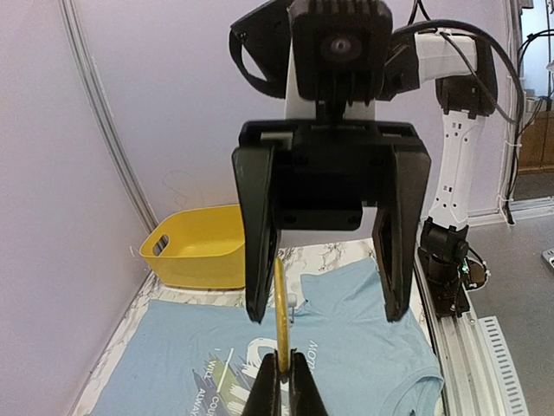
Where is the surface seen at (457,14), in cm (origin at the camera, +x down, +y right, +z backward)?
(-41.2, 36.2, -43.1)

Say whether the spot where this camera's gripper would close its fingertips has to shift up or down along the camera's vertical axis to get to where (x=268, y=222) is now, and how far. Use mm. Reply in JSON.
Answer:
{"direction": "up", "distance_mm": 49}

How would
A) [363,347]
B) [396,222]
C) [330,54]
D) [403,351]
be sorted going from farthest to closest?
[363,347] → [403,351] → [396,222] → [330,54]

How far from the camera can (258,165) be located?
0.137 metres

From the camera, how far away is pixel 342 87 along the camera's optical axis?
4.72 inches

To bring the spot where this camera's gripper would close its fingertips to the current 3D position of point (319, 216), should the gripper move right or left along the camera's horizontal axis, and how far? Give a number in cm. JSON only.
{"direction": "right", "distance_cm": 2.1}

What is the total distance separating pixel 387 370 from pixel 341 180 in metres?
0.389

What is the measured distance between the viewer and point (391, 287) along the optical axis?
0.112 meters

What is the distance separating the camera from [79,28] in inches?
21.28

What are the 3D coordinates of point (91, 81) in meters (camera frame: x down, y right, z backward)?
(-0.358, -0.515, -0.616)

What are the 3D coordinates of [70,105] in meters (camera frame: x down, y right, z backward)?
(-0.276, -0.538, -0.573)

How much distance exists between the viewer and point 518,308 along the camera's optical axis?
1.339 ft

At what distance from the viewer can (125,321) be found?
0.636 meters

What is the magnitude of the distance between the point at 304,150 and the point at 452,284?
1.661ft

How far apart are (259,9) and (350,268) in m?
0.559

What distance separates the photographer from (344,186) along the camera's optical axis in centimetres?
16.2

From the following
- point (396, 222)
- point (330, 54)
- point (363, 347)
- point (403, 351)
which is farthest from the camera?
point (363, 347)

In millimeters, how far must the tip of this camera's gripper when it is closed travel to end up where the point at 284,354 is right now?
12

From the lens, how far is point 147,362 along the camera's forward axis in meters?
0.517

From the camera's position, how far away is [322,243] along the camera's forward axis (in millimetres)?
735

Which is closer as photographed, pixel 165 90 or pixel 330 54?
pixel 330 54

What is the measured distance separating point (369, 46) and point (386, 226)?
0.270 ft

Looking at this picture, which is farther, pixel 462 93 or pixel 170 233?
pixel 170 233

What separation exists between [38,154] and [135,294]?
1.490 feet

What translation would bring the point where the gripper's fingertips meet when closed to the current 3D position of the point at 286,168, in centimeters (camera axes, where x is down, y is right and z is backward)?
(-7.7, 0.1, -6.1)

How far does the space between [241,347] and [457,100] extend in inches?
22.26

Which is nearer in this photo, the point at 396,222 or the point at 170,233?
the point at 396,222
